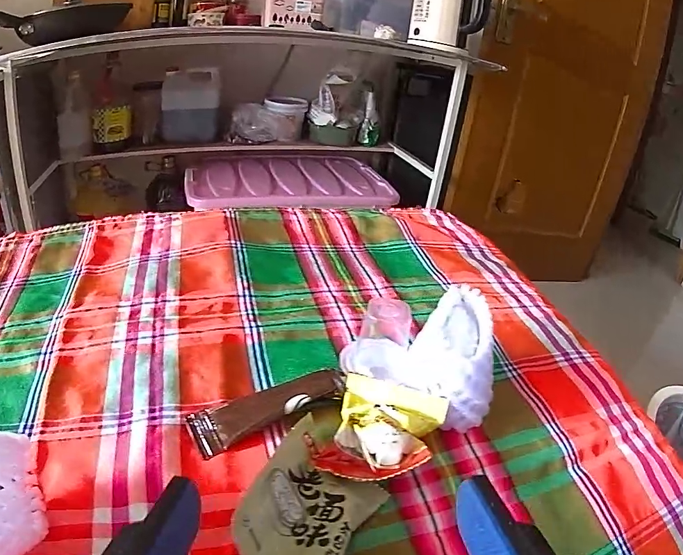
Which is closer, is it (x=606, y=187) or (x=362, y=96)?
(x=362, y=96)

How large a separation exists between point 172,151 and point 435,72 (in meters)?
0.830

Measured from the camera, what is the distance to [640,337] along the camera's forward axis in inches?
53.96

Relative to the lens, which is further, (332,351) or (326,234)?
(326,234)

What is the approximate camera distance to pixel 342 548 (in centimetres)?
13.9

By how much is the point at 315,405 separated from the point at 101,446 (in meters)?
0.113

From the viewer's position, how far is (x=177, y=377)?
8.55 inches

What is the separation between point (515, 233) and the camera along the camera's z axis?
1.371 metres

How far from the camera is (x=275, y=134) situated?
112.2 cm

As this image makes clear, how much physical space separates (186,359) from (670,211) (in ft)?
12.816

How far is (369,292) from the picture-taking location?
0.321 m

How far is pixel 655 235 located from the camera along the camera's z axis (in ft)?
9.020

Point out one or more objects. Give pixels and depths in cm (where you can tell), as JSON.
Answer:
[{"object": "brown wrapper", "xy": [264, 410], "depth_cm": 20.0}, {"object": "pink storage box", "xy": [287, 183], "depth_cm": 107.2}, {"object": "white foam net", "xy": [448, 357]}, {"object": "yellow wrapper", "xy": [388, 424], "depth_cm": 18.2}, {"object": "plaid tablecloth", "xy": [110, 337], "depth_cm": 23.7}, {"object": "olive snack packet", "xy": [307, 534], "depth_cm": 14.4}]

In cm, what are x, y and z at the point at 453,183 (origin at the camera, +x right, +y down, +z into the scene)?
(32.6, -28.6, 122.1)

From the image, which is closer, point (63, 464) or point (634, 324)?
point (63, 464)

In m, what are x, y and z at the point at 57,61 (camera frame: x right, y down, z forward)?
(-0.745, -0.645, 0.876)

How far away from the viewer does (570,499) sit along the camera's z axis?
18.1 cm

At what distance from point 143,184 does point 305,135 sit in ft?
1.606
